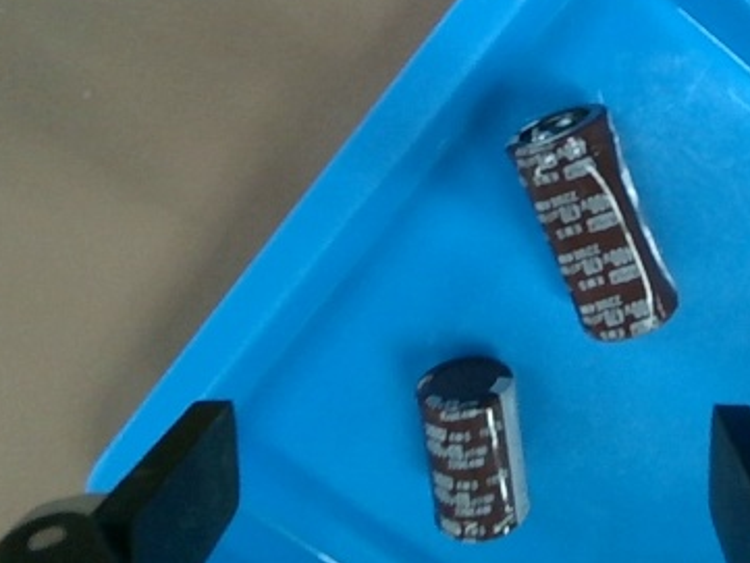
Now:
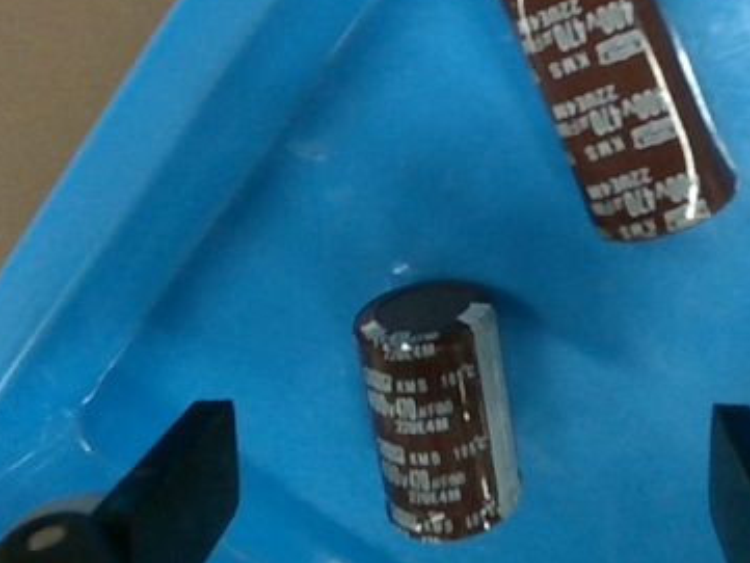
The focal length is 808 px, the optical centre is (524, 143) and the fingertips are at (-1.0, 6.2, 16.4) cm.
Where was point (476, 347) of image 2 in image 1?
[503, 409]
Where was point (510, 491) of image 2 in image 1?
[523, 506]
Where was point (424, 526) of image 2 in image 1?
[464, 531]
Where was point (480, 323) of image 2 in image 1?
[505, 392]
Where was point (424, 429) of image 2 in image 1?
[468, 465]
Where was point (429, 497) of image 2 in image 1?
[469, 511]
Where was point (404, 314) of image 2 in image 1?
[452, 386]
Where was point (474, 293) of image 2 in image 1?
[499, 369]
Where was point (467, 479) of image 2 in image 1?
[495, 498]
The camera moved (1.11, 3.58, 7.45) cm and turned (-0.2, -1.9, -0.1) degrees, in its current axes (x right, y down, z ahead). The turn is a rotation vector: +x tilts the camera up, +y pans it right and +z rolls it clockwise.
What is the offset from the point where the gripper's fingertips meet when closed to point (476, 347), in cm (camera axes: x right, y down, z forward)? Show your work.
Match in image 1: (503, 409)
Lens distortion: small
Without the rotation = (503, 409) rotated by (0.2, 1.9, 0.1) degrees = (529, 406)
Disparity in y = 406 − 347 = 59 px
Pixels from centre = 406 − 143 = 263 px
Depth = (focal length × move down − pixels from centre × move ahead) ÷ disparity = (808 × 3.58 − 263 × 7.45) ÷ 59 = (2892.64 − 1959.35) ÷ 59 = 933.29 ÷ 59 = 15.8 cm
Right of the camera = (x − centre x) × depth ÷ focal length = (476 − 524) × 15.8 ÷ 808 = -0.9 cm
Down from the camera = (y − centre y) × depth ÷ focal length = (347 − 143) × 15.8 ÷ 808 = 4.0 cm
From the fingertips = (right, down, depth) − fingertips = (-0.9, 4.0, 15.8) − (-1.0, 6.2, 16.4) = (0.1, -2.2, -0.6) cm
Between the fingers? no
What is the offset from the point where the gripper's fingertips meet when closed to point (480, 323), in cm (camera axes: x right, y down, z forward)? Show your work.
Match in image 1: (505, 392)
Lens distortion: small
Without the rotation = (505, 392) rotated by (0.2, 1.9, 0.1) degrees = (531, 389)
Disparity in y = 389 − 323 = 66 px
Pixels from centre = 389 − 143 = 246 px
Depth = (focal length × move down − pixels from centre × move ahead) ÷ disparity = (808 × 3.58 − 246 × 7.45) ÷ 66 = (2892.64 − 1832.7) ÷ 66 = 1059.94 ÷ 66 = 16.1 cm
Right of the camera = (x − centre x) × depth ÷ focal length = (480 − 524) × 16.1 ÷ 808 = -0.9 cm
Down from the camera = (y − centre y) × depth ÷ focal length = (323 − 143) × 16.1 ÷ 808 = 3.6 cm
From the fingertips = (right, down, depth) − fingertips = (-0.9, 3.6, 16.1) − (-1.0, 6.2, 16.4) = (0.1, -2.6, -0.3) cm
Between the fingers? no
